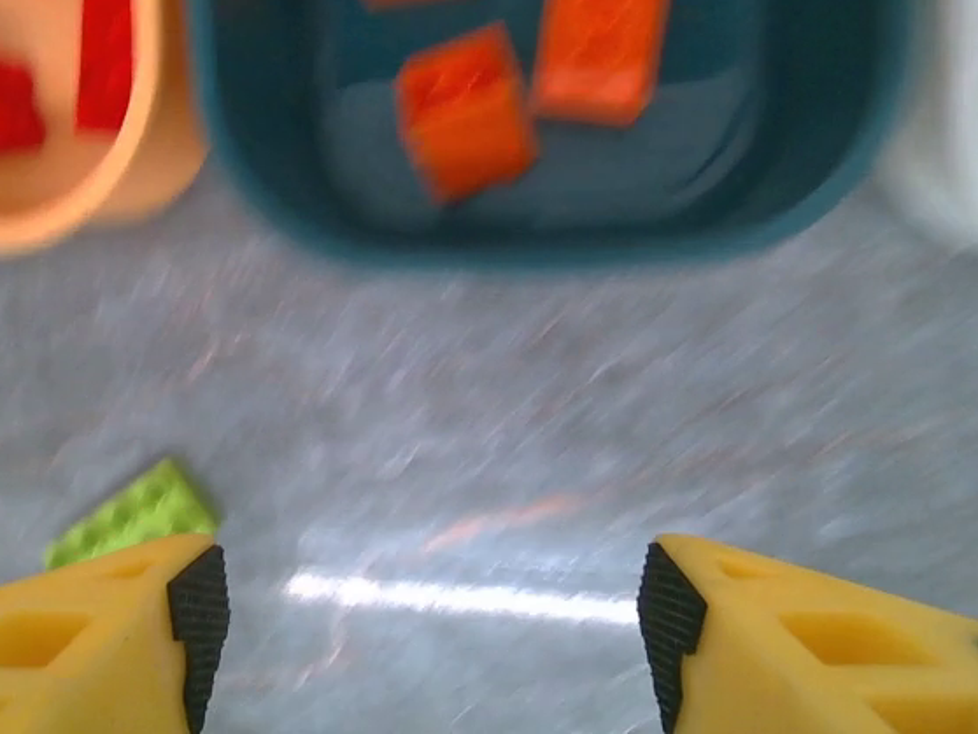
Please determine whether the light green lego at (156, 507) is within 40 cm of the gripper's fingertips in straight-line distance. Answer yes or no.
Yes.
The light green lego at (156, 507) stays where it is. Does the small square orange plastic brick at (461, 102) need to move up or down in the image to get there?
Down.
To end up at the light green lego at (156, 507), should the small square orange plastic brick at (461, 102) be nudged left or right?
Left.
